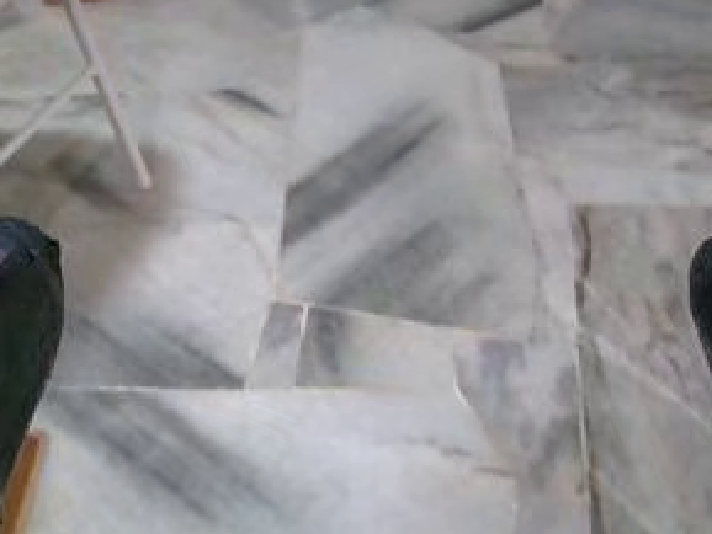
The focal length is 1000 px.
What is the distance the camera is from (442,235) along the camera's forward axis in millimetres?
1284

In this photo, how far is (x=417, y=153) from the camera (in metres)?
1.401

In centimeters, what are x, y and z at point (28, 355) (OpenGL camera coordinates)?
(-3.1, -0.8, -9.3)

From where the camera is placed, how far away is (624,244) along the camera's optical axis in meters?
1.281

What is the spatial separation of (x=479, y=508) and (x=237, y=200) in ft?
1.742

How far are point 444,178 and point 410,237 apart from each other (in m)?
0.132

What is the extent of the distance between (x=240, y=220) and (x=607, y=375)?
1.606ft

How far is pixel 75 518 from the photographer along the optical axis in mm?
971

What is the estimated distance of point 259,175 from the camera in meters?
1.359

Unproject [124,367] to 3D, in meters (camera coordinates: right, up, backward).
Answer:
(-0.258, -0.112, -1.108)

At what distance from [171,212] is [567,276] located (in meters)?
0.508

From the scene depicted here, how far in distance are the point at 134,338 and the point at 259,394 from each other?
0.168 metres

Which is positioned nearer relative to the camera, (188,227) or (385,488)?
(385,488)

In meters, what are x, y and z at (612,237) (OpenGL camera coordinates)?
(0.325, 0.039, -1.292)

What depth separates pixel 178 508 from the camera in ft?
3.232

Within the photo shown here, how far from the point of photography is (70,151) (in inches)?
54.38

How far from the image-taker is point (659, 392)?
1.112 m

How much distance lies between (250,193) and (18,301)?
124.7 centimetres

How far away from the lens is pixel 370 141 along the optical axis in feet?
4.664

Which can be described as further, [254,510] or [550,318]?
[550,318]
